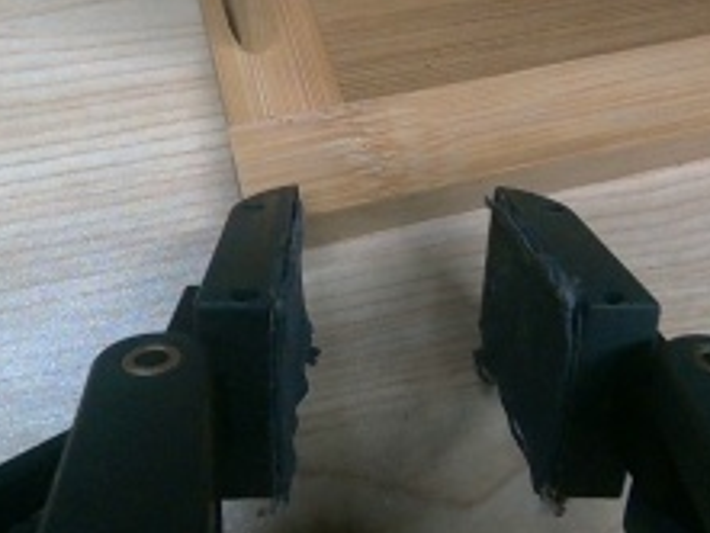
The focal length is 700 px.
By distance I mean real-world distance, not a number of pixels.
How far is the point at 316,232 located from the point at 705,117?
7.0 centimetres

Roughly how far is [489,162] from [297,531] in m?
0.064

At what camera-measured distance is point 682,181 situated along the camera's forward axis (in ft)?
0.411

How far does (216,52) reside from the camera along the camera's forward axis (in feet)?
0.402

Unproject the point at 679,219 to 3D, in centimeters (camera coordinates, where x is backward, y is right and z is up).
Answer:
(-12.2, 5.6, 0.8)

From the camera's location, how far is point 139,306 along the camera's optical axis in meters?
0.111

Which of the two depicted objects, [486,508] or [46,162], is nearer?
[486,508]

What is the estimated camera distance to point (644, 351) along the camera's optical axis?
2.77 inches

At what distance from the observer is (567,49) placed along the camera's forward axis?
0.134m

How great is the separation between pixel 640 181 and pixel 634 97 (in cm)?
1.5

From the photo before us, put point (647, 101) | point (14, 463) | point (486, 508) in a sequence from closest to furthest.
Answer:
1. point (14, 463)
2. point (486, 508)
3. point (647, 101)

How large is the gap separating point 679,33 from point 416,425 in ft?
0.310

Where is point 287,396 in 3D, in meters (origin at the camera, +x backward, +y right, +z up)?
(-0.078, -0.008, -0.014)

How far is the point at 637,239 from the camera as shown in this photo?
0.392 ft

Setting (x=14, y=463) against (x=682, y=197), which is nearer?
(x=14, y=463)

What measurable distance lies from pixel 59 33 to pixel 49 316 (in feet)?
0.204

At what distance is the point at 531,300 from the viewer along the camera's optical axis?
0.078 meters

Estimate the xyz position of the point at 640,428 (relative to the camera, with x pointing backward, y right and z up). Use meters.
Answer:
(-0.071, 0.028, -0.016)

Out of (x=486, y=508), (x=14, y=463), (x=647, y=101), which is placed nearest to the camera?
(x=14, y=463)

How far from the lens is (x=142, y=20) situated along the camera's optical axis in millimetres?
138

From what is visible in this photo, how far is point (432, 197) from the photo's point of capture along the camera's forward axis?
0.115 meters
